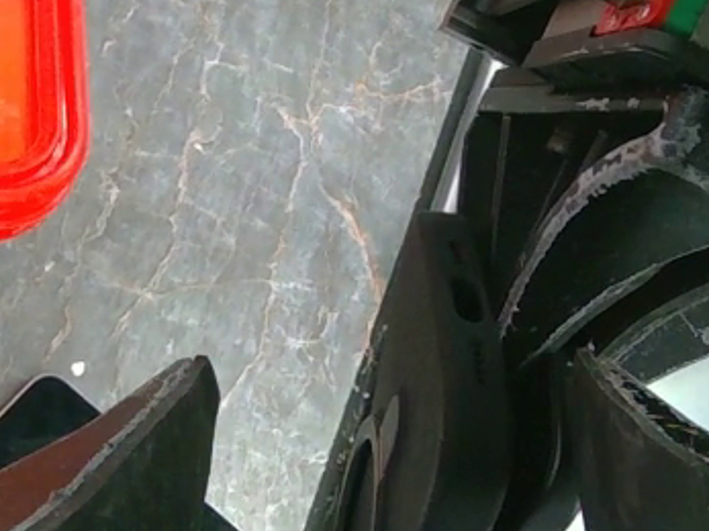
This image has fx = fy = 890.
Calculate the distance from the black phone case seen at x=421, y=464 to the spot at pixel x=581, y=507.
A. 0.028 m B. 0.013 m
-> A
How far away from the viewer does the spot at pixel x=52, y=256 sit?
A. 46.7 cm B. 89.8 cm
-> A
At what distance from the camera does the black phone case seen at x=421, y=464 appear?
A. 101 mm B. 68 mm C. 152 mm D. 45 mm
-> C
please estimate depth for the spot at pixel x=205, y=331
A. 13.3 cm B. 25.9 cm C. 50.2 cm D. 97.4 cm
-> C
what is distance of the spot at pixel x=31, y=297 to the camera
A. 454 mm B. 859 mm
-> A
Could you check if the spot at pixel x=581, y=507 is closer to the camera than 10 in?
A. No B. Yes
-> B
